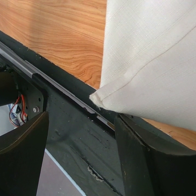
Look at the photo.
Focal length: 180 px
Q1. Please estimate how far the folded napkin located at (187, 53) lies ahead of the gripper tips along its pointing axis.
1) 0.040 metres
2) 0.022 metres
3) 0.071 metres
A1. 2)

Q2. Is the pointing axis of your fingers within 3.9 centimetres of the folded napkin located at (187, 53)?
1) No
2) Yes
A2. 1)

